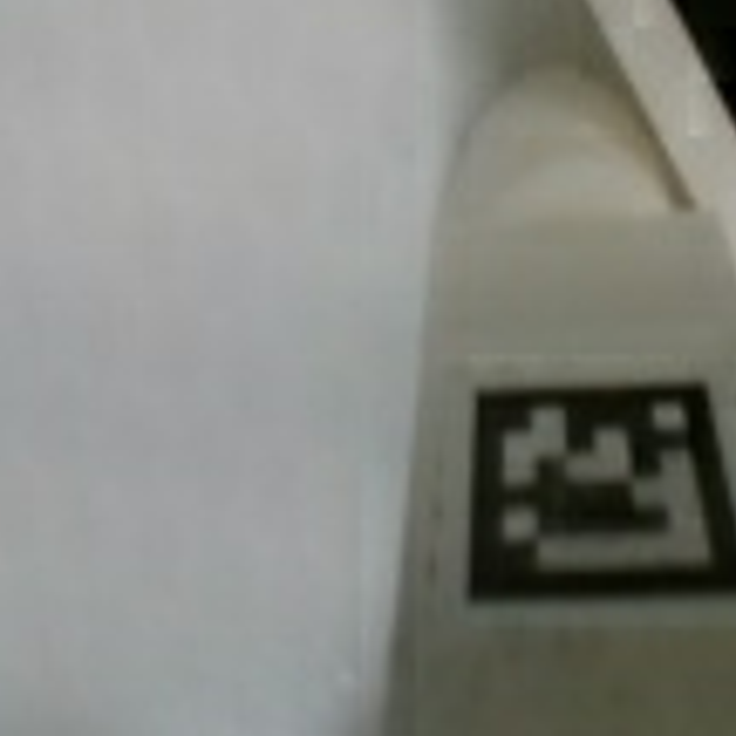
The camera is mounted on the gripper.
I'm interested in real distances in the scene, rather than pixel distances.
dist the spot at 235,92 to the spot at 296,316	0.02 meters
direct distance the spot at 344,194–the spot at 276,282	0.01 meters
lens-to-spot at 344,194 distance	0.15 meters
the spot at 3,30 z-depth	0.15 meters
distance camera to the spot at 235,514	0.16 meters
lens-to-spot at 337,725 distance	0.16 meters
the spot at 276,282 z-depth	0.15 meters
